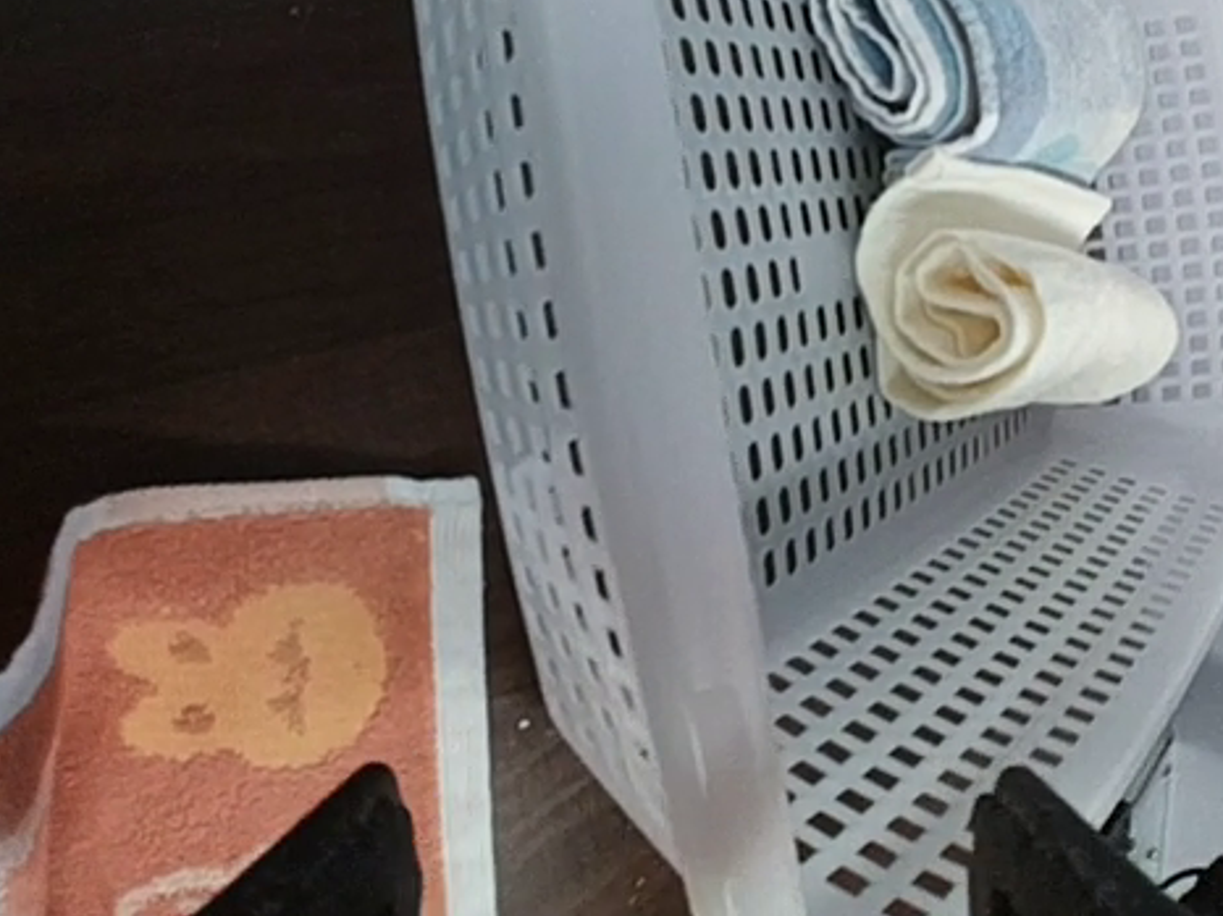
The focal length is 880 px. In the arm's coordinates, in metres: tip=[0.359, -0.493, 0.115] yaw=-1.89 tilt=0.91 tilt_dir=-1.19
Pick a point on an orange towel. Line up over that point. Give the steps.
Orange towel: at (245, 704)
Where the gripper would land: (352, 659)
Offset right in the image ≈ -0.024 m
Offset up in the image ≈ -0.008 m
Image right, in the arm's axes = (cos(yaw), sin(yaw)) = (cos(-1.89), sin(-1.89)) = (-0.314, -0.949)
Image up, in the arm's axes = (-sin(yaw), cos(yaw)) = (0.949, -0.314)
Move = offset right × image right + offset up × image up = -0.024 × (-0.314, -0.949) + (-0.008) × (0.949, -0.314) = (0.000, 0.025) m
Target = tip + move = (0.359, -0.493) + (0.000, 0.025) = (0.359, -0.468) m
Distance to move = √(0.000² + 0.025²) = 0.025 m
Lined up already (within 0.02 m)? 0.025 ≥ 0.02, so no
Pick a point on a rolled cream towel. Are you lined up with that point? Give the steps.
Rolled cream towel: at (1006, 316)
Where the gripper would land: (352, 659)
Offset right in the image ≈ 0.156 m
Offset up in the image ≈ 0.081 m
Image right, in the arm's axes = (cos(yaw), sin(yaw)) = (cos(-1.89), sin(-1.89)) = (-0.314, -0.949)
Image up, in the arm's axes = (-sin(yaw), cos(yaw)) = (0.949, -0.314)
Move = offset right × image right + offset up × image up = 0.156 × (-0.314, -0.949) + 0.081 × (0.949, -0.314) = (0.028, -0.173) m
Target = tip + move = (0.359, -0.493) + (0.028, -0.173) = (0.387, -0.666) m
Distance to move = √(0.028² + (-0.173)²) = 0.175 m
Lined up (within 0.02 m)? 0.175 ≥ 0.02, so no
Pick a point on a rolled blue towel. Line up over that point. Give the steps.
Rolled blue towel: at (980, 35)
Where the gripper would land: (352, 659)
Offset right in the image ≈ 0.134 m
Offset up in the image ≈ 0.156 m
Image right, in the arm's axes = (cos(yaw), sin(yaw)) = (cos(-1.89), sin(-1.89)) = (-0.314, -0.949)
Image up, in the arm's axes = (-sin(yaw), cos(yaw)) = (0.949, -0.314)
Move = offset right × image right + offset up × image up = 0.134 × (-0.314, -0.949) + 0.156 × (0.949, -0.314) = (0.106, -0.176) m
Target = tip + move = (0.359, -0.493) + (0.106, -0.176) = (0.465, -0.669) m
Distance to move = √(0.106² + (-0.176)²) = 0.205 m
Lined up already (within 0.02 m)? 0.205 ≥ 0.02, so no
